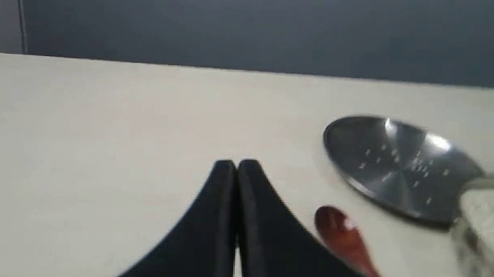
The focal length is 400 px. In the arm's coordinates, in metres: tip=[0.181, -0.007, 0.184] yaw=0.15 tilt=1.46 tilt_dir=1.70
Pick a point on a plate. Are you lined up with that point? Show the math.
Plate: at (400, 165)
Going straight down, the gripper lands: below the image
Error right in the image ≈ 0.253 m
Error up in the image ≈ 0.314 m
Image right, in the arm's axes = (cos(yaw), sin(yaw)) = (cos(0.15), sin(0.15)) = (0.989, 0.149)
Image up, in the arm's axes = (-sin(yaw), cos(yaw)) = (-0.149, 0.989)
Move = error right · image right + error up · image up = 0.253 · (0.989, 0.149) + 0.314 · (-0.149, 0.989) = (0.203, 0.348) m
Target = tip + move = (0.181, -0.007) + (0.203, 0.348) = (0.384, 0.341) m
Distance to move = √(0.203² + 0.348²) = 0.403 m
Lined up (within 0.02 m)? 0.403 ≥ 0.02, so no
